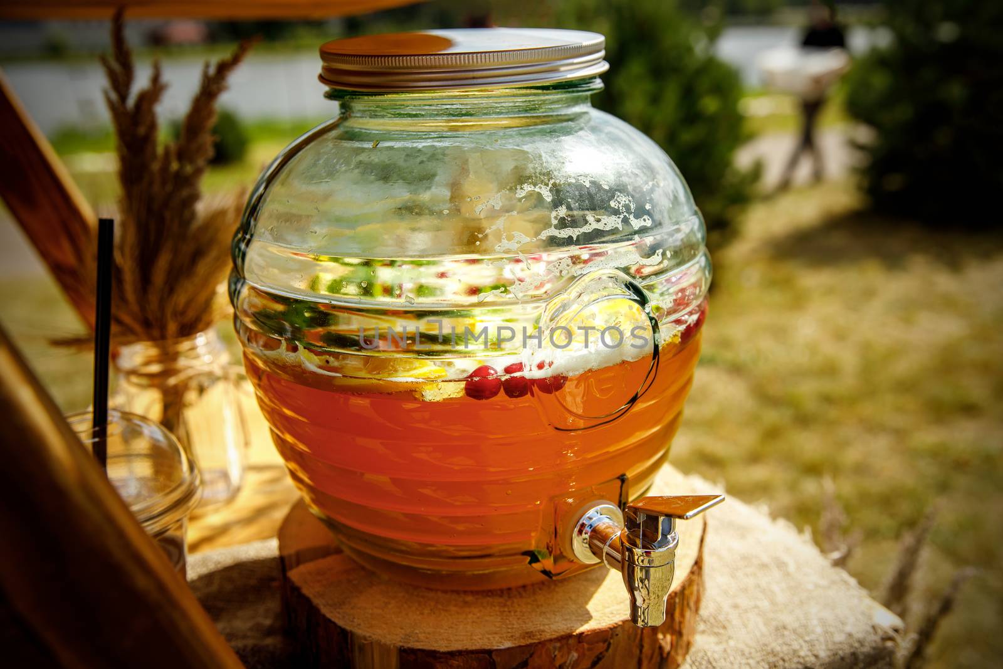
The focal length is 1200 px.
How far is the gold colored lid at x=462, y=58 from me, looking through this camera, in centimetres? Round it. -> Approximately 54 cm.
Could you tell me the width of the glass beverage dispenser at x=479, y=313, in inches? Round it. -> Approximately 9 in.
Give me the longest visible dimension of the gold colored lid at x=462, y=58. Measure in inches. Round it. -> Approximately 5 in.
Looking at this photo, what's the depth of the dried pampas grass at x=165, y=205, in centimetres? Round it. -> Approximately 76 cm.
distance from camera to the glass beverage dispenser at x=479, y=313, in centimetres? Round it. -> Approximately 55 cm.
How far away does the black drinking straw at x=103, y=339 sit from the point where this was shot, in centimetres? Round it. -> Approximately 62 cm.
